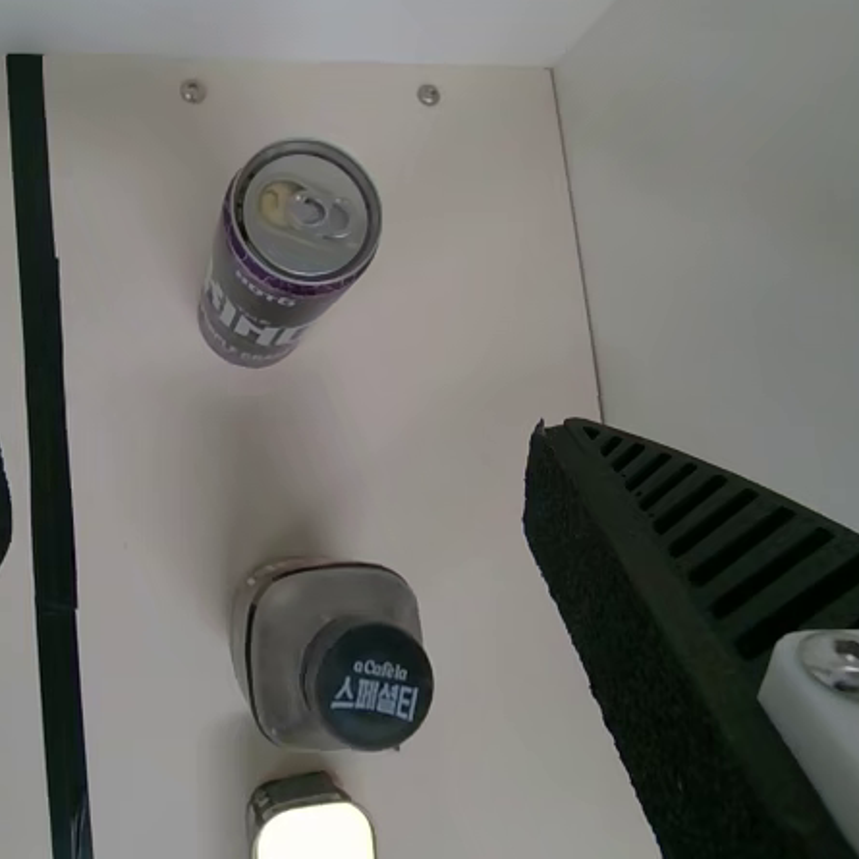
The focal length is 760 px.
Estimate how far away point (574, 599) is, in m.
0.10
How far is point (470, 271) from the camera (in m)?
0.45
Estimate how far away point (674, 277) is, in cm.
38.8
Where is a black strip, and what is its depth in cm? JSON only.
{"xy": [26, 91], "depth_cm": 40.2}
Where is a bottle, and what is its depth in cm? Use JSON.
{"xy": [327, 636], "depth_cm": 24.1}
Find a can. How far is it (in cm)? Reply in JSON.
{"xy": [296, 240], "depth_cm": 26.6}
